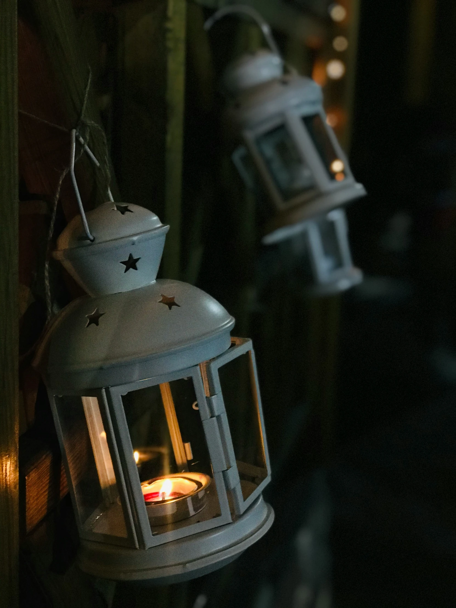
What is the true 3D distance from the lantern domed top at [133, 335] to the lantern vent cap at [114, 248]? Reply in plain English. The lantern domed top at [133, 335] and the lantern vent cap at [114, 248] sit about 50 mm from each other.
The lantern base ring at [178, 552] is how far from the metal candle cup at [175, 497]? Reply in plain English. distance from the metal candle cup at [175, 497] to the lantern base ring at [178, 552] is roughly 51 mm
Looking at this photo, what's the depth of the lantern vent cap at [114, 248]? Reply in plain English. The camera is separated from the lantern vent cap at [114, 248] by 497 mm.
Please tell me the depth of the lantern domed top at [133, 335] as seen from the camera. Reply in plain English. The distance from the camera to the lantern domed top at [133, 335] is 483 mm.
Looking at this photo, what's the depth of the lantern base ring at [178, 552]? Reply in plain English. The lantern base ring at [178, 552] appears at a camera distance of 502 mm.
